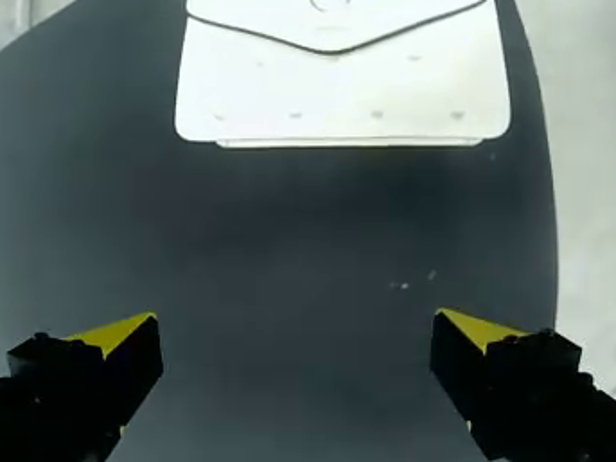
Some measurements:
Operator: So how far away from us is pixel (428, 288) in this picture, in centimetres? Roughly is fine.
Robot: approximately 27 cm
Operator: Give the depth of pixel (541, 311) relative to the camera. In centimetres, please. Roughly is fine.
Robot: approximately 25 cm
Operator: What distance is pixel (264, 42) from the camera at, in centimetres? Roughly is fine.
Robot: approximately 20 cm
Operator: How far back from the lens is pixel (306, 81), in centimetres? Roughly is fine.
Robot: approximately 20 cm
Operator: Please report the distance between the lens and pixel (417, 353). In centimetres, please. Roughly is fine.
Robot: approximately 28 cm
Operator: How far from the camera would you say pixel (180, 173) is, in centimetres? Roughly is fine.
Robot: approximately 29 cm
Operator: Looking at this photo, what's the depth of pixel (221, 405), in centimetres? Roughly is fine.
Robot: approximately 33 cm
